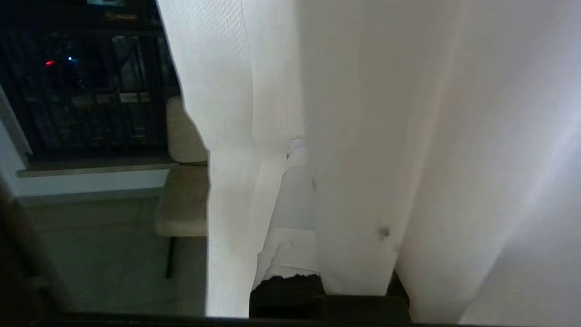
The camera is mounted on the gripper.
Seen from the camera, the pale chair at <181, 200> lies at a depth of 1.52 m.
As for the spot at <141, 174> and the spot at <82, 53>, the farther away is the spot at <141, 174>.
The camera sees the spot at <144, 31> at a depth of 1.57 m.
